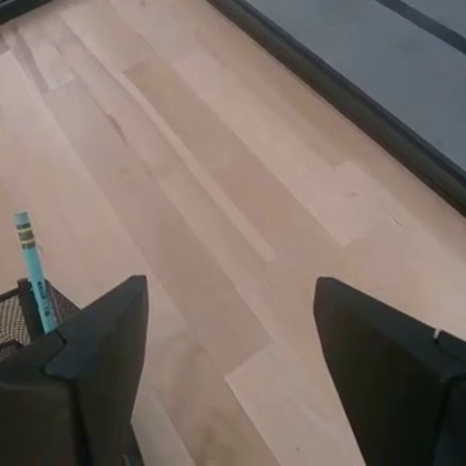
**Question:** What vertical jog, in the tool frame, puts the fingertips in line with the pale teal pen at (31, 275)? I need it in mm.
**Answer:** The gripper should go 53 mm down.

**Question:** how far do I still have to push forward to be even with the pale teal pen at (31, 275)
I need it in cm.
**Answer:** Close to 12.4 cm.

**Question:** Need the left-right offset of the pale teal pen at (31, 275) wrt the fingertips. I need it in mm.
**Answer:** Approximately 106 mm left.

